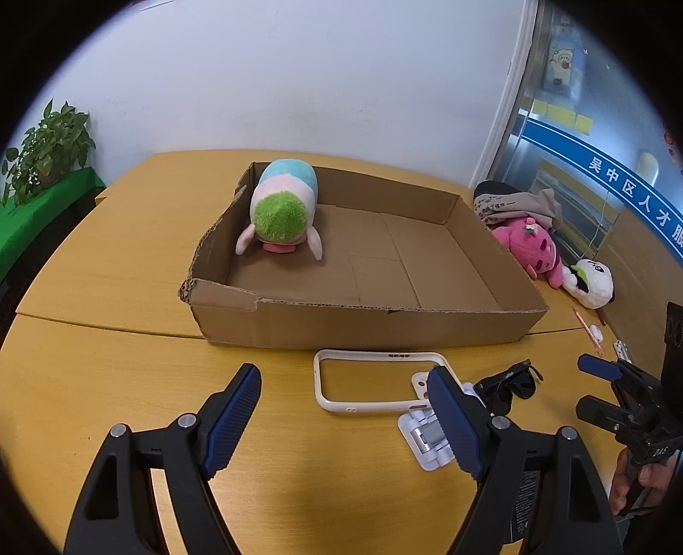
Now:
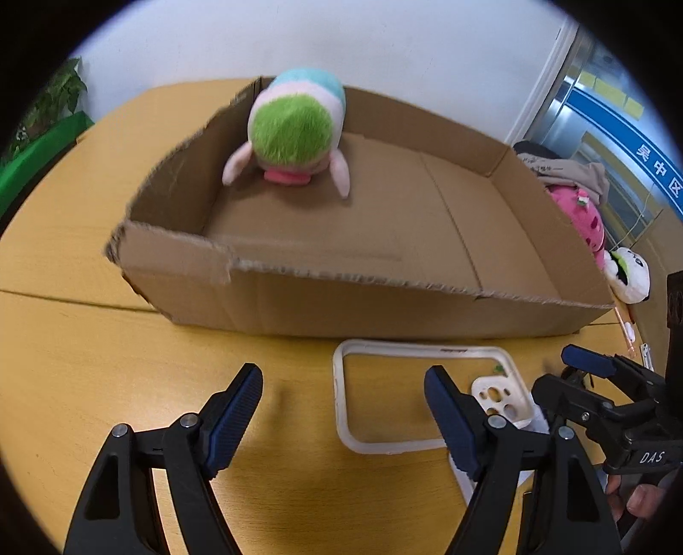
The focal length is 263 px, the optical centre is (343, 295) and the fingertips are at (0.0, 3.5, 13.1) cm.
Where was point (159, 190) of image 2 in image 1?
[202, 259]
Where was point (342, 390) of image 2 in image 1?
[319, 380]
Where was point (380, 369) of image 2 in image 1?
[346, 369]
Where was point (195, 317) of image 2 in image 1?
[229, 337]
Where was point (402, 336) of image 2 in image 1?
[357, 345]
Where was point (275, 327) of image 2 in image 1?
[278, 342]
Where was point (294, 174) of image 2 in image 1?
[284, 245]
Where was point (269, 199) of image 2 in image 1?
[267, 263]
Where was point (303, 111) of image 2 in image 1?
[287, 205]
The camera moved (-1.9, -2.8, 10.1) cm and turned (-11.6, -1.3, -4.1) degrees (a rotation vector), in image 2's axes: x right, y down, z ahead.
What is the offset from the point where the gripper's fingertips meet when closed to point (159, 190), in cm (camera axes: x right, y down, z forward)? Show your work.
Match in image 1: (202, 259)
Lens distortion: too large to triangulate
Estimated depth ~ 11.5 cm
Right of the camera ~ -10.6 cm
Down from the camera ~ -6.1 cm
From the fingertips = (right, down, depth) - fingertips = (-10.6, -6.1, 11.5) - (0.0, 3.5, 13.1) = (-10.6, -9.6, -1.6) cm
If I closed now, would that point be between the fingertips? no
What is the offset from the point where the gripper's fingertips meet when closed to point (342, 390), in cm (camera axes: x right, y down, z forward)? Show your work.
Match in image 1: (319, 380)
Lens distortion: small
Corrected for the turn = (319, 380) rotated by (11.6, 1.3, 4.1) degrees = (322, 322)
Disparity in y = 322 - 390 = -68 px
Pixels from centre = 322 - 295 = 27 px
Depth = (focal length * move down - pixels from centre * move ahead) / disparity = (263 * (-2.8) - 27 * 10.1) / (-68) = (-736.4 - 272.7) / (-68) = -1009.1 / (-68) = 14.8 cm
Right of the camera ~ 0.0 cm
Down from the camera ~ 5.6 cm
From the fingertips = (right, down, depth) - fingertips = (0.0, 5.6, 14.8) - (0.0, 3.5, 13.1) = (0.0, 2.1, 1.7) cm
If I closed now, would that point be between the fingertips? no
